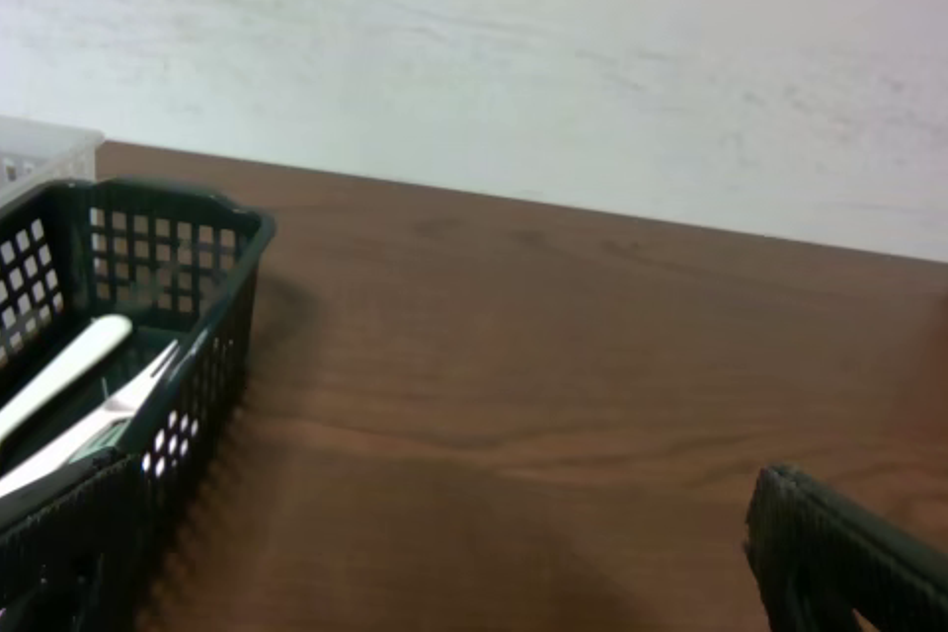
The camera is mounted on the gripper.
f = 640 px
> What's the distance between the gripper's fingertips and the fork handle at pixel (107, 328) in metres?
0.323
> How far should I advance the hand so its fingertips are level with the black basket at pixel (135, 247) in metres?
0.263
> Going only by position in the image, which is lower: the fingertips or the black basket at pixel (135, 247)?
the fingertips
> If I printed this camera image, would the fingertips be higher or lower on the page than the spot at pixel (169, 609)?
higher
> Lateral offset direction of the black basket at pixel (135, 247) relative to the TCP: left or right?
left
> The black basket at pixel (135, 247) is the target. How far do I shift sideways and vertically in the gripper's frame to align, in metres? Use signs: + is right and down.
[-0.177, 0.066]
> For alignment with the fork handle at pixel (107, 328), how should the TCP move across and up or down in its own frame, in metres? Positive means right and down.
[-0.189, 0.105]
